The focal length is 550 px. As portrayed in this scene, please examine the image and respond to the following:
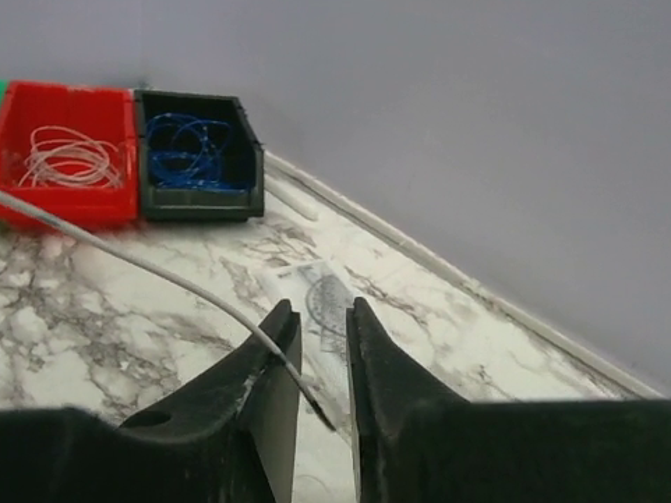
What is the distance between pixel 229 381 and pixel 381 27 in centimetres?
54.5

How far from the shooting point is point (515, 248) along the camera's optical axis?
55.2 cm

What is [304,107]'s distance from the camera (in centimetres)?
67.6

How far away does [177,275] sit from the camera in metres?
0.495

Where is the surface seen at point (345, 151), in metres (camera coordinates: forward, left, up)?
(0.656, -0.012, 0.121)

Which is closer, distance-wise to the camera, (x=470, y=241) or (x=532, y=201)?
(x=532, y=201)

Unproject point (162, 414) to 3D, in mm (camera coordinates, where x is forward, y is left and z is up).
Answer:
(75, 23, -22)

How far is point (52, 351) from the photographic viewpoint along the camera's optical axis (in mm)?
400

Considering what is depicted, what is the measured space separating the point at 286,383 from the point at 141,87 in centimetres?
88.8

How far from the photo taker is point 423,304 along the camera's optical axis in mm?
531

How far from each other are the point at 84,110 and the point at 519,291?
0.508m

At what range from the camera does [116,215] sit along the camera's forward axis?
19.91 inches

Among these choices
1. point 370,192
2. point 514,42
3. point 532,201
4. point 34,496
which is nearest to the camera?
point 34,496

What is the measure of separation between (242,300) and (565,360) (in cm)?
30.2

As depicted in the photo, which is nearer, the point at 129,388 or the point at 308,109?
the point at 129,388

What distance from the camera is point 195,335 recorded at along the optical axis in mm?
441

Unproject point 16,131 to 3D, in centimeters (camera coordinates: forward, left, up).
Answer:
(55.0, 32.2, 12.1)

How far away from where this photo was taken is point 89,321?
16.95 inches

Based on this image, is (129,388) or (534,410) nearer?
(534,410)

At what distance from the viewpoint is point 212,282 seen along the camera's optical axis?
49.6cm

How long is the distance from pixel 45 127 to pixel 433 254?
1.458 ft

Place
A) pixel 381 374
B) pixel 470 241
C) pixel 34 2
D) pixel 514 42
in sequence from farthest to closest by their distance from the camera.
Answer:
pixel 34 2
pixel 470 241
pixel 514 42
pixel 381 374

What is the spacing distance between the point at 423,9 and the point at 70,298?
0.416 metres
